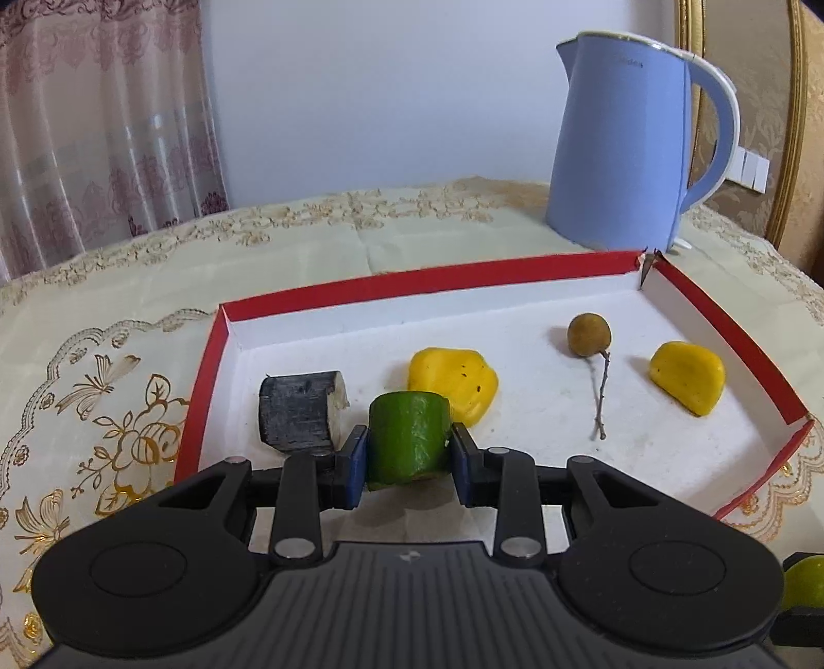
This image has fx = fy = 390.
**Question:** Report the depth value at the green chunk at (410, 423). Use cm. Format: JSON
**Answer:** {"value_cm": 12.8}

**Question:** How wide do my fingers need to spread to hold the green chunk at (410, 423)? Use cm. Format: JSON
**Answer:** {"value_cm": 2.7}

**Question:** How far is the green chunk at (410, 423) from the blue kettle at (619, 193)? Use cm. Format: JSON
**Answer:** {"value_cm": 32.3}

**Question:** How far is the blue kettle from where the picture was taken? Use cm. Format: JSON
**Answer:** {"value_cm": 31.3}

